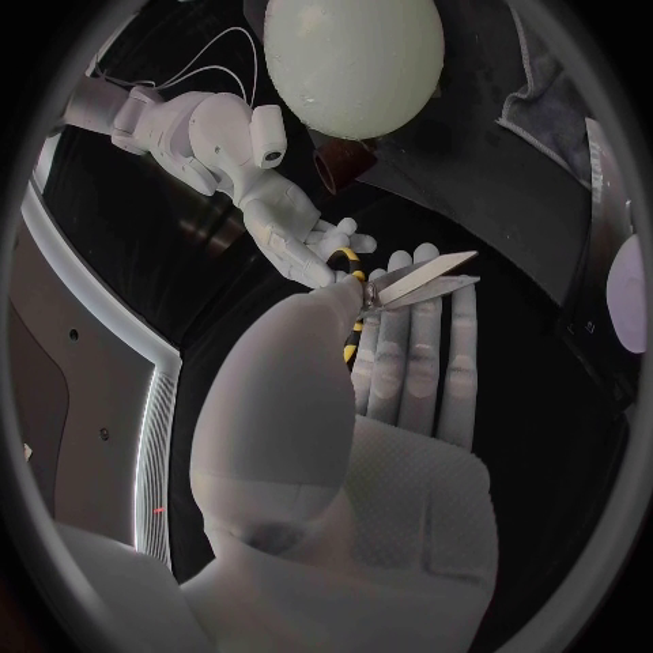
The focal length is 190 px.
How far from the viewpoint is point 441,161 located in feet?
0.607

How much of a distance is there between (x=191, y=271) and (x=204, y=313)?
0.884 feet

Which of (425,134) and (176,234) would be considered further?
(176,234)

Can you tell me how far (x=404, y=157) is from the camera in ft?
0.520

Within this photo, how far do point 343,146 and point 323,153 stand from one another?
4.4cm

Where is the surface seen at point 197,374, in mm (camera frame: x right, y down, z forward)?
(-807, 235, 967)

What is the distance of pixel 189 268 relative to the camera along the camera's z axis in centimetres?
100.2

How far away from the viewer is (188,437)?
0.774 metres

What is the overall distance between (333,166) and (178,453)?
4.210ft

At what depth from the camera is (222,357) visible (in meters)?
0.904

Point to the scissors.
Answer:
(426, 279)

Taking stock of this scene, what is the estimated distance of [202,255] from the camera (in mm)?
1004

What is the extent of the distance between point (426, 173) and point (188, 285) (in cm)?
137.5

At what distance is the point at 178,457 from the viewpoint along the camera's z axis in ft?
2.452

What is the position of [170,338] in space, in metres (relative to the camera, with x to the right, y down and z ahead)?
(-1.266, 0.069, 1.170)

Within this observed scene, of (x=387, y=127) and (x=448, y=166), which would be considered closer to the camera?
(x=387, y=127)

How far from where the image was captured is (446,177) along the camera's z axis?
0.637 ft

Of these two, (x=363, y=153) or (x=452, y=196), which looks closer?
(x=452, y=196)
